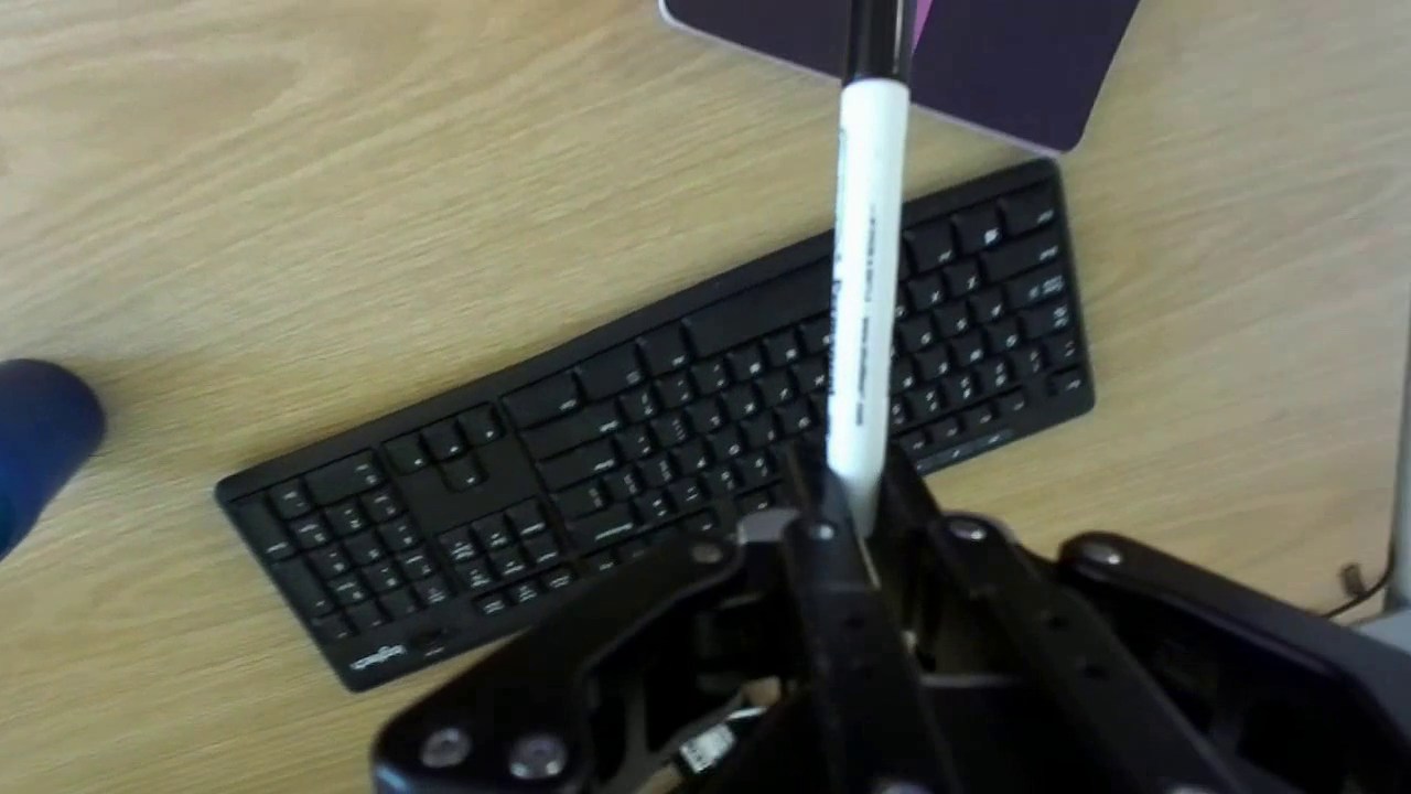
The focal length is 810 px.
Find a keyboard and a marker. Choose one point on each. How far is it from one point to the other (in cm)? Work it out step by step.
Keyboard: at (428, 525), depth ≈ 40.5 cm
Marker: at (874, 103), depth ≈ 13.3 cm
Difference across the image ≈ 20.1 cm
Depth difference = 40.5 − 13.3 = 27.2 cm
Straight-line distance = √(difference across the image² + depth difference²) = √(20.1² + 27.2²) = 33.8 cm
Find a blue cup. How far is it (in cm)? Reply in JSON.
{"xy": [51, 411], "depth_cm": 34.4}
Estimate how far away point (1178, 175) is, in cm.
40.8
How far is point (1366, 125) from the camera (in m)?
0.41
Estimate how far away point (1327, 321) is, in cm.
45.7
